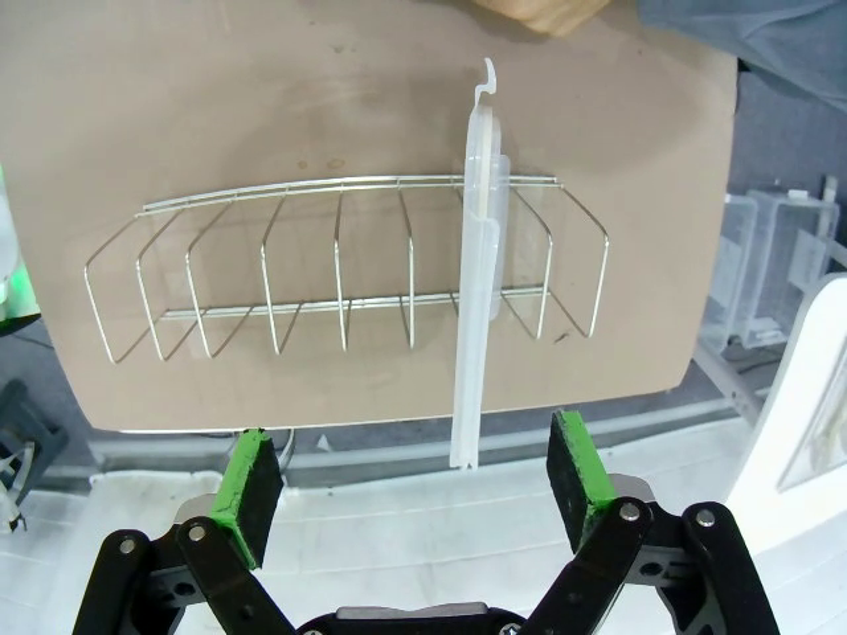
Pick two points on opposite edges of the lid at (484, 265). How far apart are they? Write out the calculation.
True size ≈ 1.6 cm
Endpoints: (461, 264), (500, 266)
Apparent size = √((500 - 461)² + (266 - 264)²) = 39 px
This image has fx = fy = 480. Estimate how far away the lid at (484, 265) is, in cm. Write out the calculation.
Distance from the camera = focal length · true size / apparent size = 480 · 1.6 / 39 = 19.7 cm
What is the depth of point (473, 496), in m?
1.547
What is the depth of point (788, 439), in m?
0.536
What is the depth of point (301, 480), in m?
1.647
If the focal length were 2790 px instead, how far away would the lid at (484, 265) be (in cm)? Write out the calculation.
Distance from the camera = focal length · true size / apparent size = 2790 · 1.6 / 39 = 114.5 cm
